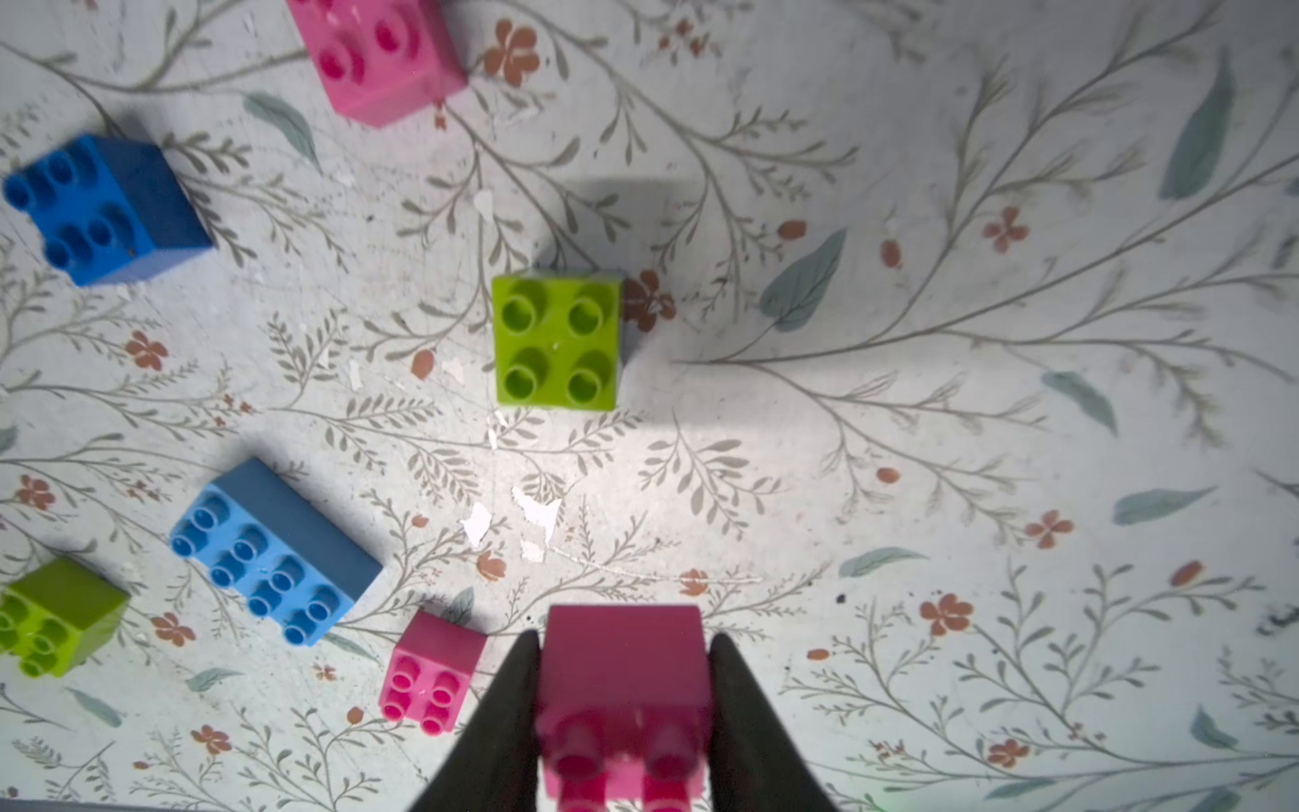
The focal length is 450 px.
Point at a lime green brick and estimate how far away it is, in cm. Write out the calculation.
Location: (557, 317)
Endpoints: (556, 279), (556, 407)
Size in pixels = 407 - 279 = 128 px
Physical size: about 3.1 cm
Distance = focal length * physical size / size in pixels = 450 * 3.1 / 128 = 10.9 cm
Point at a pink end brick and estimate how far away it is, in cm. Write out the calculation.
Location: (440, 649)
Endpoints: (390, 659), (468, 688)
Size in pixels = sqrt((468 - 390)^2 + (688 - 659)^2) = 83 px
Physical size: about 3.2 cm
Distance = focal length * physical size / size in pixels = 450 * 3.2 / 83 = 17.3 cm
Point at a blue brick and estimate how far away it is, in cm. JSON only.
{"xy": [272, 551], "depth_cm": 16.5}
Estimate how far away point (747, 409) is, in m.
0.158
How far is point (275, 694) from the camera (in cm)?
21.2
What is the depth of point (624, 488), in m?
0.170
